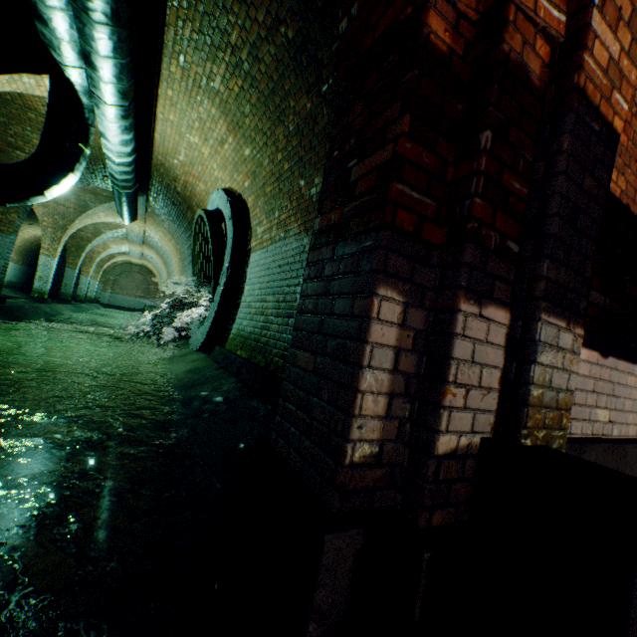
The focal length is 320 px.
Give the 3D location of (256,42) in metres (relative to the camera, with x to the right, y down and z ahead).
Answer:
(-0.72, -3.18, 3.67)

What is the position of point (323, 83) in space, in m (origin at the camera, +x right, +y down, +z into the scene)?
(0.05, -2.35, 3.18)

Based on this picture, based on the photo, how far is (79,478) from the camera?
2.10 meters

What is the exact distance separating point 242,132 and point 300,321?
14.8ft

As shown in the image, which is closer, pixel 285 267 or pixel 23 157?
pixel 285 267

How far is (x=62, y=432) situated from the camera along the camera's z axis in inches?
107

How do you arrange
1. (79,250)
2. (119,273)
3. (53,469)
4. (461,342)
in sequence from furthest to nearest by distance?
(119,273)
(79,250)
(53,469)
(461,342)

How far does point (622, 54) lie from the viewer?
154 cm

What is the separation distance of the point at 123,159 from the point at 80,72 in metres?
1.81

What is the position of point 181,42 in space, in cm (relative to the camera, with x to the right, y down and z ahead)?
(-187, -377, 435)

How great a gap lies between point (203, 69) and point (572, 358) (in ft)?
18.5

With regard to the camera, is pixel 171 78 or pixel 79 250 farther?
pixel 79 250

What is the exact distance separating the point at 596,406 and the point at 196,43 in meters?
5.88

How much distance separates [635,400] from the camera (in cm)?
244

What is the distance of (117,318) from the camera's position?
19.7 meters

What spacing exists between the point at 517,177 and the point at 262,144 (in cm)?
415

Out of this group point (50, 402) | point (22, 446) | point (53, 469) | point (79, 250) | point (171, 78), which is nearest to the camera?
point (53, 469)

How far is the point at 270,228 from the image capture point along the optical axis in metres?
4.63

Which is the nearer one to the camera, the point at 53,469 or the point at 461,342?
the point at 461,342

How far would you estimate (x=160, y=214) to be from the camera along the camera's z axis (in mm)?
12234

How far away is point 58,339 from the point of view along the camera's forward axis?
7.48 metres

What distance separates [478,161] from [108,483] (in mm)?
2544

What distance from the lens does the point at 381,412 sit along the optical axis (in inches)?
49.9
